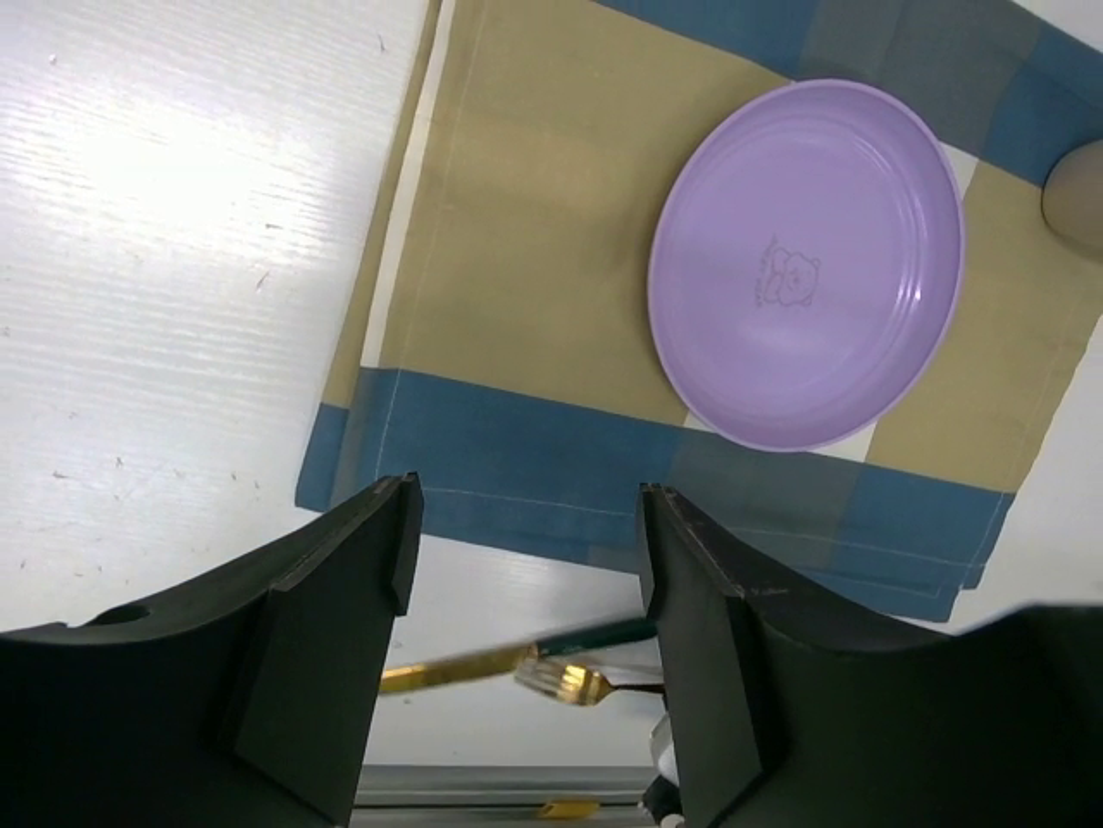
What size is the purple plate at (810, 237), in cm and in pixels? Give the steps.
Real span ≈ 20.1 cm
Edges: (765, 450), (847, 81)
Apparent span = √((847 − 765)² + (450 − 81)²) = 378 px
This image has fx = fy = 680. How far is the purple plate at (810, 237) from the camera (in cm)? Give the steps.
Depth = focal length × real span ÷ apparent span = 680 × 20.1 ÷ 378 = 36.2 cm
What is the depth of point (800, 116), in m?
0.358
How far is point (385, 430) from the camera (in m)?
0.351
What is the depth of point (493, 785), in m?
0.437
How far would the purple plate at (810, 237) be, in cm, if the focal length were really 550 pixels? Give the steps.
Depth = focal length × real span ÷ apparent span = 550 × 20.1 ÷ 378 = 29.2 cm
